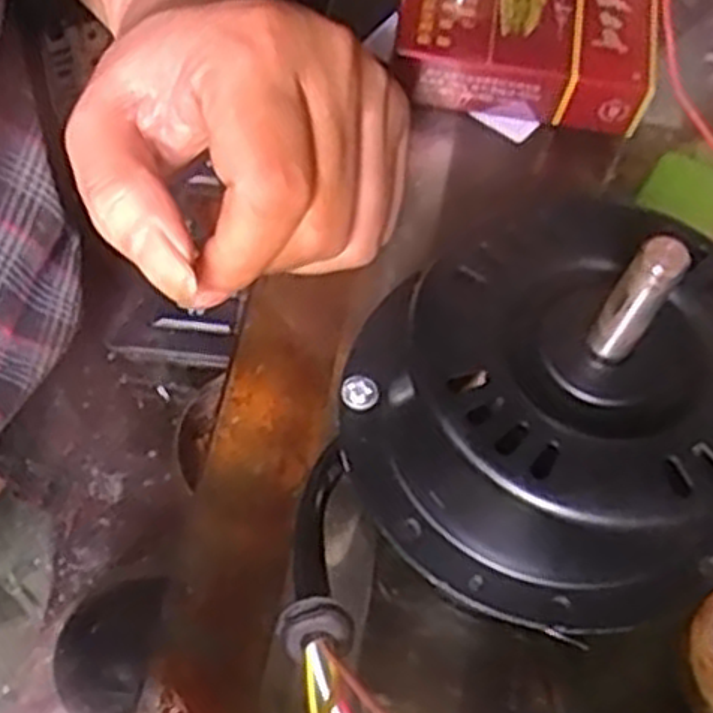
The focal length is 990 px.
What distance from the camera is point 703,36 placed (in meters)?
0.414

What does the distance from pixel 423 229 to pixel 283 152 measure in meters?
0.093

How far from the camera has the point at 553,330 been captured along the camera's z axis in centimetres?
23.7

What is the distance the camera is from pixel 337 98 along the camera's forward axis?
28.6cm

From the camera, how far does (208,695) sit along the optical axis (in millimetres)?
257

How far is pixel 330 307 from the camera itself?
32.9 centimetres

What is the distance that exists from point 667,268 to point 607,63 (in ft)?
0.574

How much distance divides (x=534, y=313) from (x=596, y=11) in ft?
0.582

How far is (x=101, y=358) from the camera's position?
0.440 metres

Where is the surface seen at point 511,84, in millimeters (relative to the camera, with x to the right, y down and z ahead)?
(51, -91, 362)

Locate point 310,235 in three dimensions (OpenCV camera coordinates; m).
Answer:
(-0.014, -0.032, 0.280)

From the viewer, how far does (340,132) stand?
28.6cm

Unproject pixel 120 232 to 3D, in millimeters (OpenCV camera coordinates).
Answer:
(-65, -33, 270)

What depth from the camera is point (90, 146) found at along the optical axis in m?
0.283

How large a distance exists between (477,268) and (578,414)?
1.66 inches

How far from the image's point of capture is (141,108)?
0.963 feet
